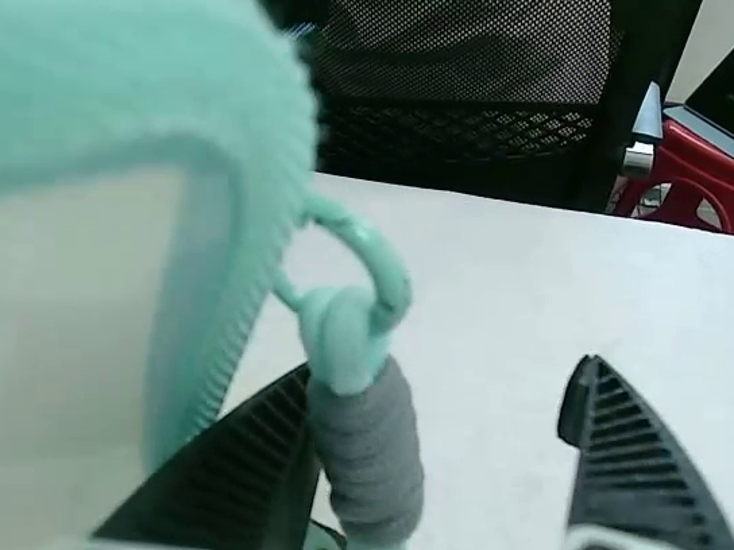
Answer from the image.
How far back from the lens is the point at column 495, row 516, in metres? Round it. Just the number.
0.23

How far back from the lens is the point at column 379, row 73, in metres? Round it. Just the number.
0.61

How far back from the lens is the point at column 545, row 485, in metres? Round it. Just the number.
0.24

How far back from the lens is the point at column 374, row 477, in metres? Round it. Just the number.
0.11

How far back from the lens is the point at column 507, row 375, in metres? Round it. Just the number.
0.28

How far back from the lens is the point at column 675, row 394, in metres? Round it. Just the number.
0.27

